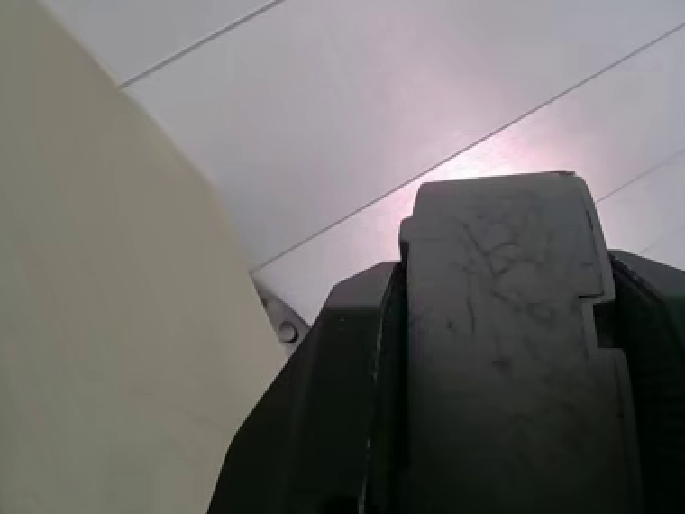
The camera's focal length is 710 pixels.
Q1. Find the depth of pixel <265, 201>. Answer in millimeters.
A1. Roughly 868 mm.

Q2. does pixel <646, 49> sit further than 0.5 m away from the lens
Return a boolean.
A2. true

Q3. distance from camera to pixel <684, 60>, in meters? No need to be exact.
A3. Estimated at 0.84 m.

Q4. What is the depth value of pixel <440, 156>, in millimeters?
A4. It's roughly 890 mm from the lens.

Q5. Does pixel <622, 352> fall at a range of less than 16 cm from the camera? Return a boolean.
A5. true

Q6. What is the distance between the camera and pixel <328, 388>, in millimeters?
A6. Depth: 69 mm.

